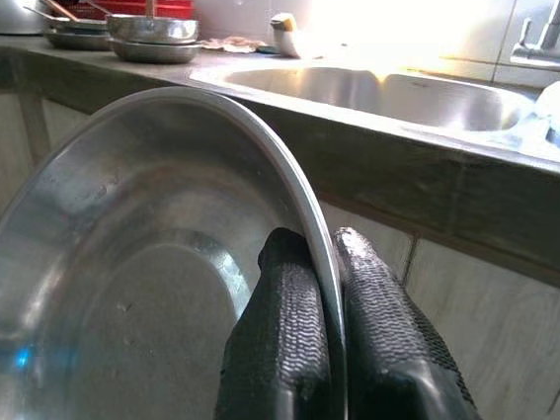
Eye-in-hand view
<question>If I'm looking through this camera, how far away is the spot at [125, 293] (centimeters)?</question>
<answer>15.9 centimeters.</answer>
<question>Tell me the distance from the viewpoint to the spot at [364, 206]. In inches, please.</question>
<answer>15.0 inches.</answer>
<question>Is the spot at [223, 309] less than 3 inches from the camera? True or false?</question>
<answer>False.</answer>
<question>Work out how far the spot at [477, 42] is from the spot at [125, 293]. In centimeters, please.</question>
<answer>83.5 centimeters.</answer>
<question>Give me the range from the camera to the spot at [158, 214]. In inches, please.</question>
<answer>6.3 inches.</answer>
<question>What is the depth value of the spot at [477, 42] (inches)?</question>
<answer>30.3 inches.</answer>
